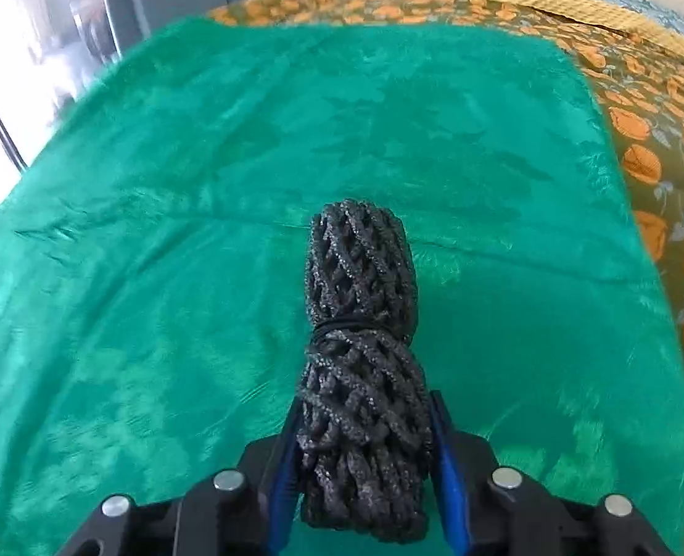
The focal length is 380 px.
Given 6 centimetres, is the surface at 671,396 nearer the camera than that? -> no
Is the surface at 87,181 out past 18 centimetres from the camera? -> yes
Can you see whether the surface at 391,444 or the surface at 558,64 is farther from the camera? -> the surface at 558,64
